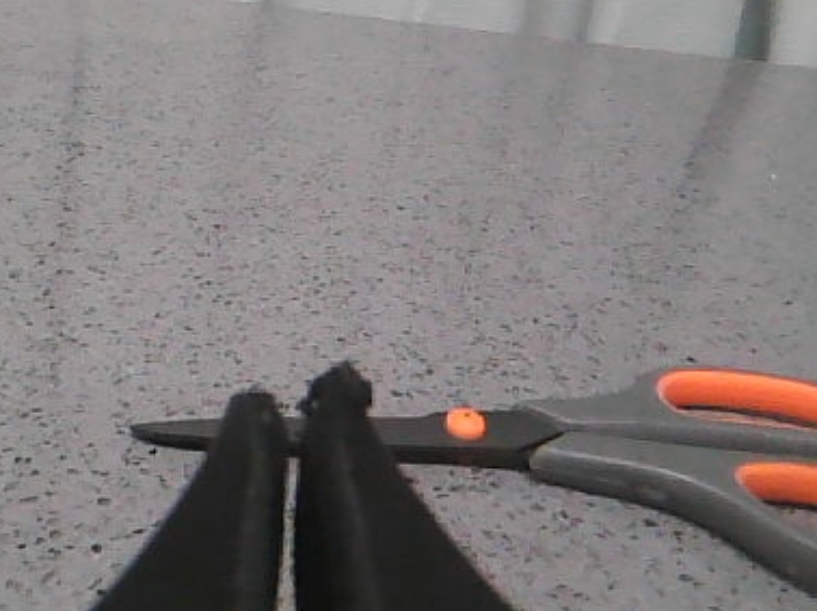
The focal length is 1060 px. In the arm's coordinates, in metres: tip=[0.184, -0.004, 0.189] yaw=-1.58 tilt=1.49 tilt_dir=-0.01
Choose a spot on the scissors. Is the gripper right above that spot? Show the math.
Scissors: pixel (643, 450)
Going straight down, the gripper lands: below the image
Error right in the image ≈ 0.097 m
Error up in the image ≈ 0.116 m
Image right, in the arm's axes = (cos(yaw), sin(yaw)) = (cos(-1.58), sin(-1.58)) = (-0.009, -1.000)
Image up, in the arm's axes = (-sin(yaw), cos(yaw)) = (1.000, -0.009)
Move = error right × image right + error up × image up = 0.097 × (-0.009, -1.000) + 0.116 × (1.000, -0.009) = (0.115, -0.098) m
New position = tip + move = (0.184, -0.004) + (0.115, -0.098) = (0.299, -0.102) m
Distance to move = √(0.115² + (-0.098)²) = 0.151 m
Lined up (within 0.02 m)? 0.151 ≥ 0.02, so no
